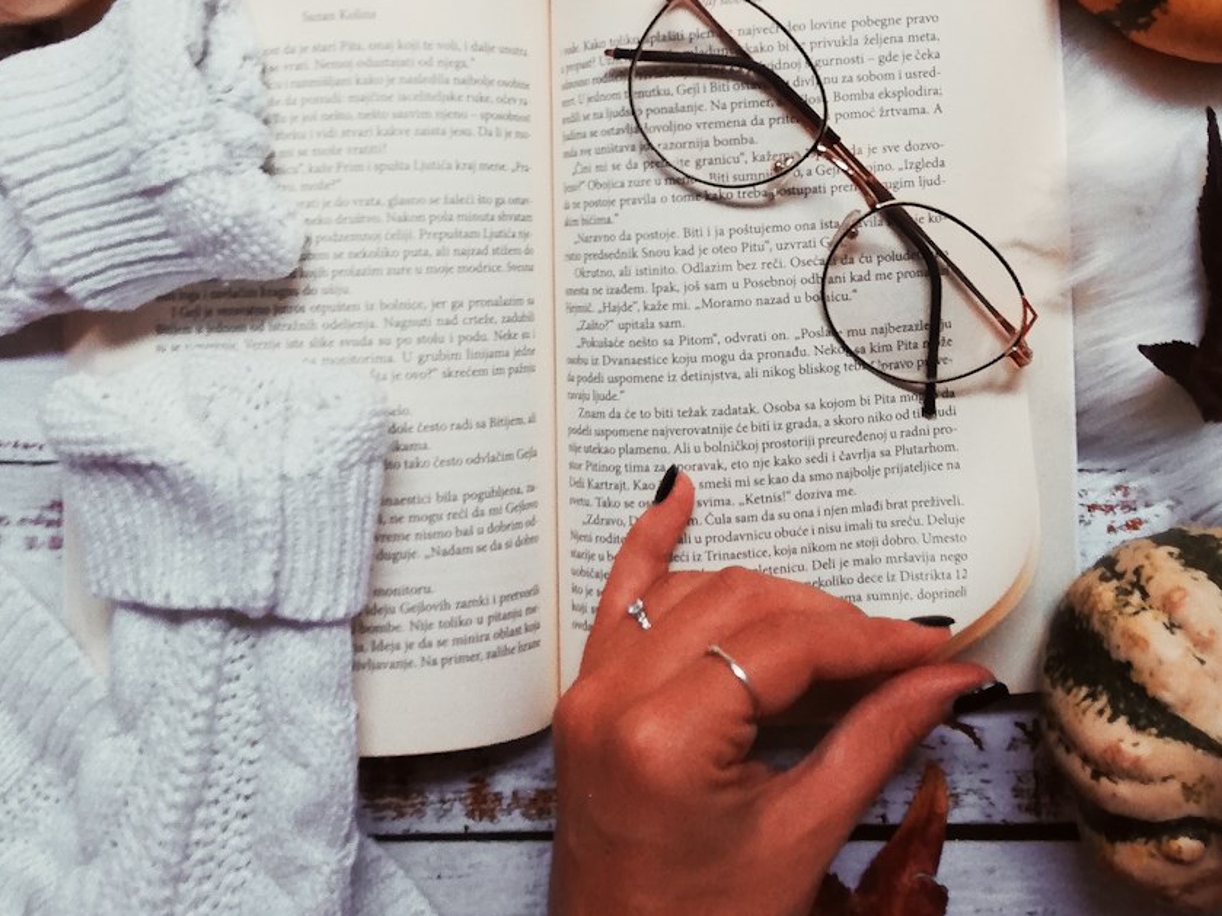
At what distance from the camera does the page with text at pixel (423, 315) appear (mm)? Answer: 487
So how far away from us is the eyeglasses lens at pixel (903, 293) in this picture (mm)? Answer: 489
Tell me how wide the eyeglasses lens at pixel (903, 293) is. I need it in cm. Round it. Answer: 5
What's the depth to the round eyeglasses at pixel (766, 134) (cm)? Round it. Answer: 49
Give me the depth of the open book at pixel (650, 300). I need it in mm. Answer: 492
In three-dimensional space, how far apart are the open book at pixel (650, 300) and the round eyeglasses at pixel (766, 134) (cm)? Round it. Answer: 5
